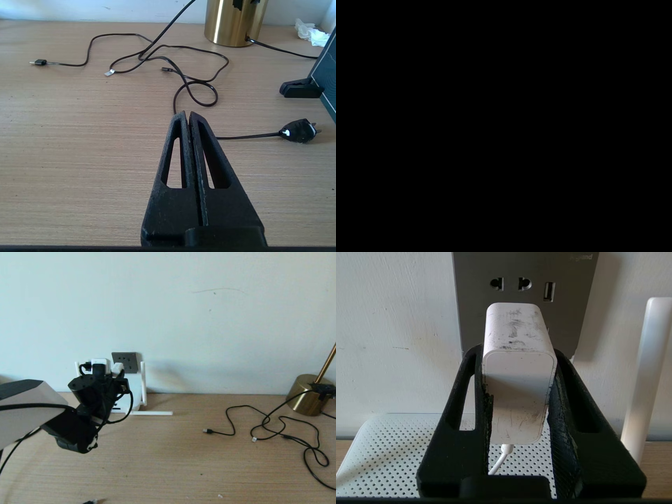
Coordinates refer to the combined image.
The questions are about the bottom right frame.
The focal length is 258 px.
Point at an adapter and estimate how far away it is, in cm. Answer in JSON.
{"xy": [517, 378], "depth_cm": 10.2}
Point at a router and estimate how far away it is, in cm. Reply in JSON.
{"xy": [397, 452], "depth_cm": 22.9}
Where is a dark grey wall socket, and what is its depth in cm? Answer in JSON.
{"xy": [526, 267], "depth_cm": 16.5}
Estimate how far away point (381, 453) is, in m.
0.229
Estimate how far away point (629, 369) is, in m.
0.221
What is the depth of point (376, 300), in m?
0.190
